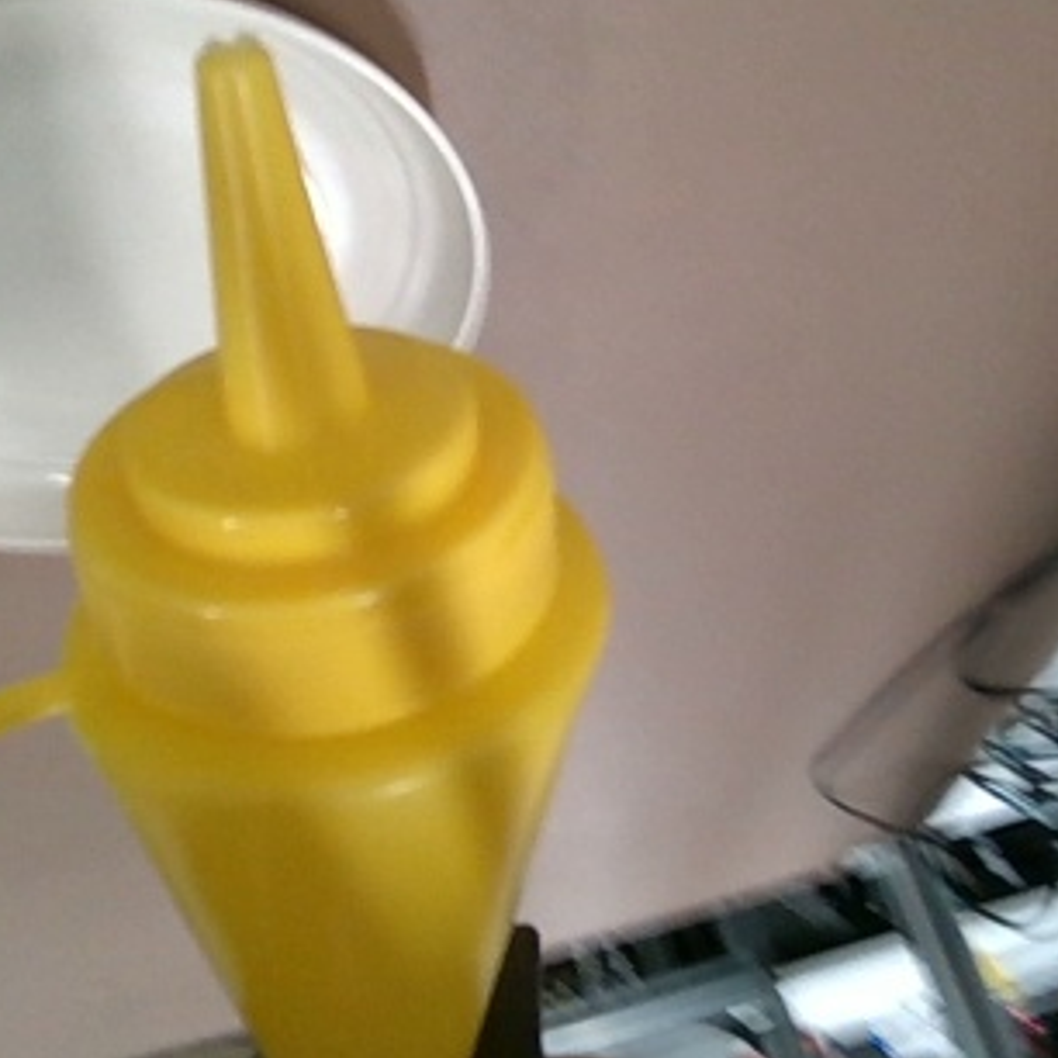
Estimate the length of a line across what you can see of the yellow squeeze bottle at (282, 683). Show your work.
Actual size ≈ 3.9 cm
Endpoints: (71, 636), (560, 745)
Size in pixels = √((560 − 71)² + (745 − 636)²) = 501 px
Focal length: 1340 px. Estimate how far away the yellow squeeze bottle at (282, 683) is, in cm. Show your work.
Distance from the camera = focal length × actual size / size in pixels = 1340 × 3.9 / 501 = 10.4 cm
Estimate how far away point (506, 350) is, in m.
0.461
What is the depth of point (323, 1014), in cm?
11.5
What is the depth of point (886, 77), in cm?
39.8
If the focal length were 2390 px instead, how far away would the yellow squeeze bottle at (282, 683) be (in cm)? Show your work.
Distance from the camera = focal length × actual size / size in pixels = 2390 × 3.9 / 501 = 18.6 cm
